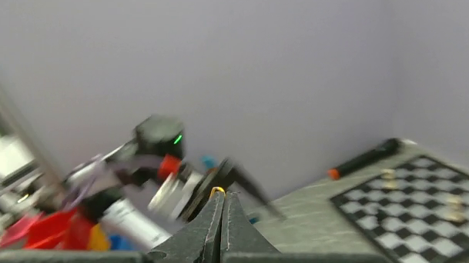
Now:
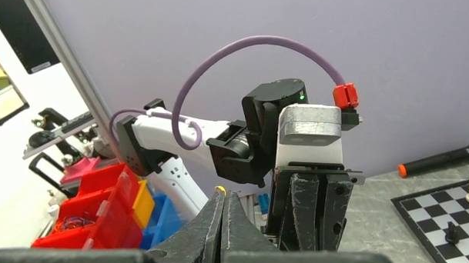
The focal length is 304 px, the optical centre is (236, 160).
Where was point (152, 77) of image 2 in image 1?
[94, 119]
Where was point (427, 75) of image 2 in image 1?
[337, 91]
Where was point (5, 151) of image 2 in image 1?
out of view
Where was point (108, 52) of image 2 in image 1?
[46, 100]
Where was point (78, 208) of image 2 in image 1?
hidden
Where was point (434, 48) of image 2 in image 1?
[337, 68]
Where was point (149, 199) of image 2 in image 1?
[103, 239]
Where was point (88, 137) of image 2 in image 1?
[29, 191]
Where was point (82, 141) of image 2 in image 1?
[20, 198]
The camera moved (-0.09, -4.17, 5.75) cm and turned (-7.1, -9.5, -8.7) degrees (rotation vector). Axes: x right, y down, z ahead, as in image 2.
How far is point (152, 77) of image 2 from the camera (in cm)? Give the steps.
Match in image 1: (94, 119)
Lens distortion: small
With the camera's turn undone = (94, 119) rotated by (7.1, 9.5, 8.7) degrees = (159, 67)
Parallax in y = 67 − 77 = -10 px
Pixels from centre = 67 − 160 = -93 px
Depth = (focal length × move down − pixels from centre × move ahead) ÷ parallax = (304 × (-4.17) − (-93) × 5.75) ÷ (-10) = (-1267.68 − (-534.75)) ÷ (-10) = -732.93 ÷ (-10) = 73.3 cm
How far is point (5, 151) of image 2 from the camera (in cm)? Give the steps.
Match in image 1: out of view, so can't triangulate
Depth ≈ 223.6 cm
